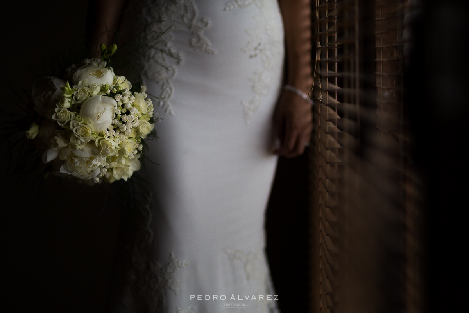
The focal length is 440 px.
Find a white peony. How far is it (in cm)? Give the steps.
Location: (82, 166)
Endpoints: (60, 167), (103, 165)
Apparent size = sqrt((103 - 60)**2 + (167 - 165)**2) = 43 px
Actual size ~ 8.8 cm
Depth = focal length * actual size / apparent size = 440 * 8.8 / 43 = 90.0 cm
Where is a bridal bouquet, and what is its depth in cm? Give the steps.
Location: (91, 121)
Endpoints: (66, 70), (119, 178)
Apparent size = sqrt((119 - 66)**2 + (178 - 70)**2) = 120 px
Actual size ~ 25.1 cm
Depth = focal length * actual size / apparent size = 440 * 25.1 / 120 = 92.0 cm
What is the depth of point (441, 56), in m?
0.452
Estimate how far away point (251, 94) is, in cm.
119.9
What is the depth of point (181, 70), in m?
1.130
